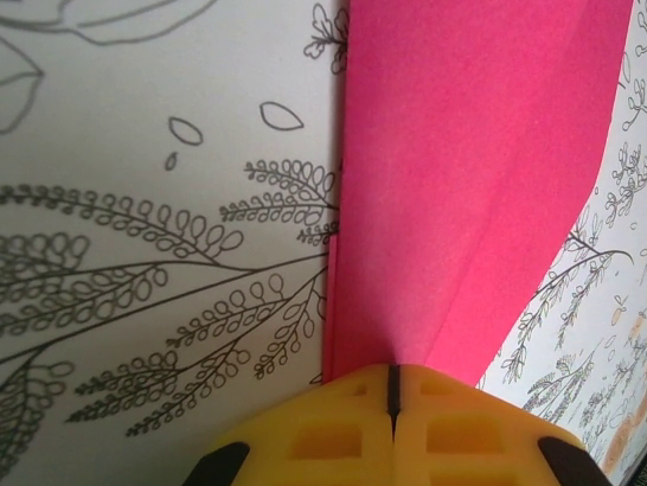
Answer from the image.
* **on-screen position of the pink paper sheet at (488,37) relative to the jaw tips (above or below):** above
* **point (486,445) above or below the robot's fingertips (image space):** below
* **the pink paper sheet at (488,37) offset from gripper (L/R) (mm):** right by 16
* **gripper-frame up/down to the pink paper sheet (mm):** up by 65
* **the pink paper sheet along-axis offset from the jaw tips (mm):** 15
